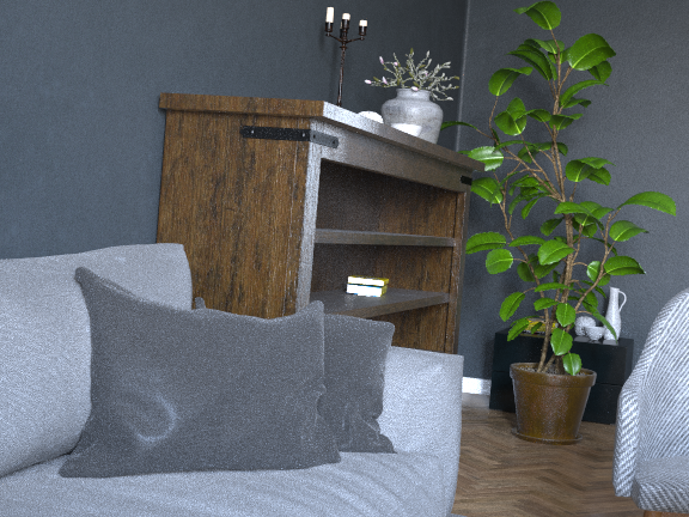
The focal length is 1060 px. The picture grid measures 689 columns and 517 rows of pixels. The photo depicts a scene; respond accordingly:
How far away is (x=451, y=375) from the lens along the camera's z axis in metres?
2.34

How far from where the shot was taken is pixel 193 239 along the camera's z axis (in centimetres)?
279

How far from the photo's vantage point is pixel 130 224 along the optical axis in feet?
8.98

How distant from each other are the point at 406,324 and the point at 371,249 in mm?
352

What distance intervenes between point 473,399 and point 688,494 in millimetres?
3505

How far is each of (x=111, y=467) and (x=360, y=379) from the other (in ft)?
1.88

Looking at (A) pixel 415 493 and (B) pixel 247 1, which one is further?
(B) pixel 247 1

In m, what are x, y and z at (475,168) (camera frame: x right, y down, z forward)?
(0.53, -0.37, 4.26)

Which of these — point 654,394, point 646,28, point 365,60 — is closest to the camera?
point 654,394

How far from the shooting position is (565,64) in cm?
562

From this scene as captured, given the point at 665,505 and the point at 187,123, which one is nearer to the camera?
the point at 665,505

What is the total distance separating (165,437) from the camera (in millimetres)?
1798

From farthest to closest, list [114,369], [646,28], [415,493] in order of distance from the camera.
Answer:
[646,28] → [415,493] → [114,369]

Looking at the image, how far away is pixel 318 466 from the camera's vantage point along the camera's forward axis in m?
2.00

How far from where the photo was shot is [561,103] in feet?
14.9

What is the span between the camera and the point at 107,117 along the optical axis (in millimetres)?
2592

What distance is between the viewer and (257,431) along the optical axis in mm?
1874

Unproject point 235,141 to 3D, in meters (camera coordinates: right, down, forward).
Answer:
(-0.28, -0.30, 2.75)

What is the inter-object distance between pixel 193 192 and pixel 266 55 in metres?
0.79

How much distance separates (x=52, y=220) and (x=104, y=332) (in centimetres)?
66

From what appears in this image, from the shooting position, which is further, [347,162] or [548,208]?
[548,208]

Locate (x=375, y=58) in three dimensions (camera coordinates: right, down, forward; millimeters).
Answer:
(128, -836, 4416)

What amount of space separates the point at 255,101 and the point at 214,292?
1.65 feet
